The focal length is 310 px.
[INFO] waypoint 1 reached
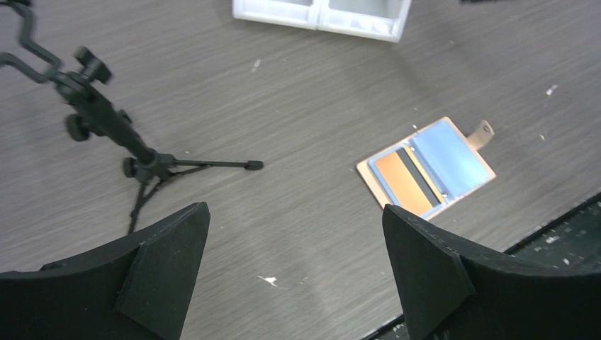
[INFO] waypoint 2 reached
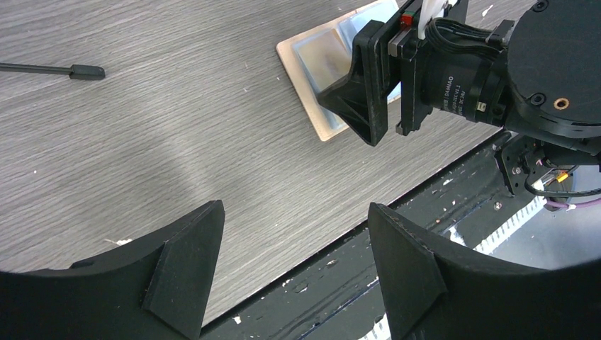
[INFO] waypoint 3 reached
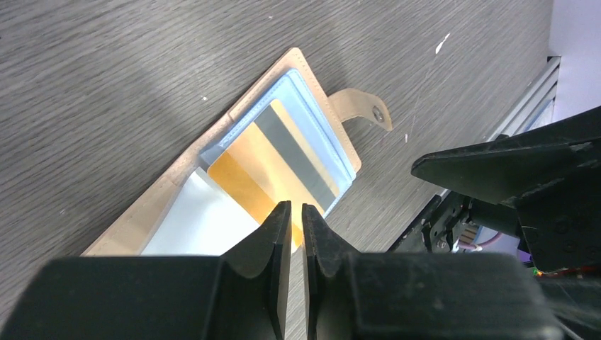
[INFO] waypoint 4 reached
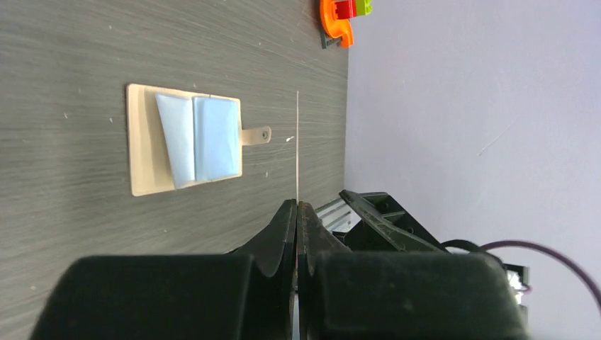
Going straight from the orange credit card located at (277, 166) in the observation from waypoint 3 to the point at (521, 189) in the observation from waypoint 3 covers 13 centimeters.
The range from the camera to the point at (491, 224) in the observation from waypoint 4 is 68 centimeters.
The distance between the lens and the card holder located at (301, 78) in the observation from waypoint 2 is 30 centimeters.
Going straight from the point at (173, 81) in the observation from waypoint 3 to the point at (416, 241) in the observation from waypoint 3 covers 29 centimeters.
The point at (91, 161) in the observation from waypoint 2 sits 24 centimeters from the camera.
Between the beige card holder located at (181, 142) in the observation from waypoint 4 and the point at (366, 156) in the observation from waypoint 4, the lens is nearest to the beige card holder located at (181, 142) in the observation from waypoint 4.
